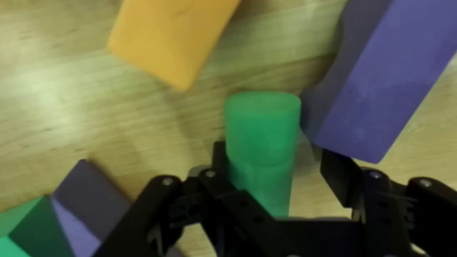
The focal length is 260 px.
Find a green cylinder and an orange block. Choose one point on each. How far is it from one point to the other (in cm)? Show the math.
Green cylinder: at (262, 111), depth ~ 11.6 cm
Orange block: at (167, 30), depth ~ 10.0 cm
Offset across the image ~ 4.9 cm
Depth offset = 11.6 - 10.0 = 1.6 cm
Straight-line distance = sqrt(offset across the image**2 + depth offset**2) = sqrt(4.9**2 + 1.6**2) = 5.2 cm
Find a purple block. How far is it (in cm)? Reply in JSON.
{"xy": [398, 46], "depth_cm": 9.9}
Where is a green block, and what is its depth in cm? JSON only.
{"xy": [32, 237], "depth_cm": 14.8}
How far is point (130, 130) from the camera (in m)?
0.160
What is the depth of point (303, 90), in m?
0.149
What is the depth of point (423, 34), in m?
0.097
